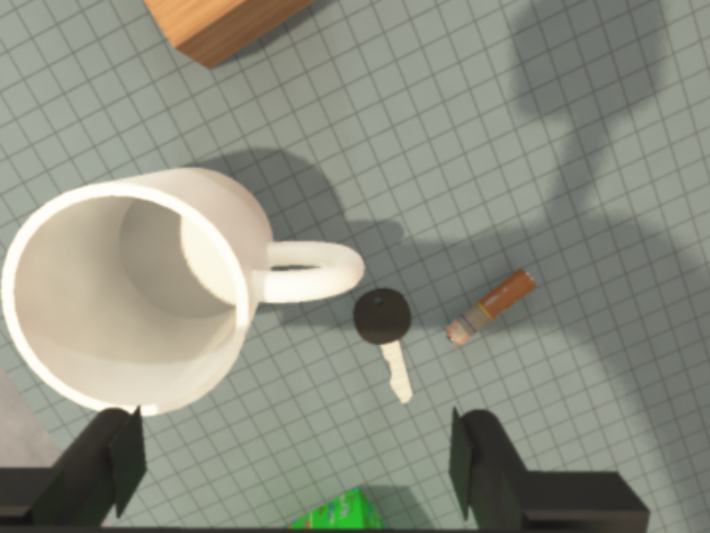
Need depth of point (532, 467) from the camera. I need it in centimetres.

about 26.9 cm

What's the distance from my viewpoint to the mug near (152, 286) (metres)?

about 0.231 m

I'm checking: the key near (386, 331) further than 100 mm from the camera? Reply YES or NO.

YES

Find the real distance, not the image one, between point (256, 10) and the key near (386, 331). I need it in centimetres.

about 14.2 cm

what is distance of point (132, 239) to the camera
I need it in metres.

about 0.225 m

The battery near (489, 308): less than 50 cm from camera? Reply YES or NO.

YES

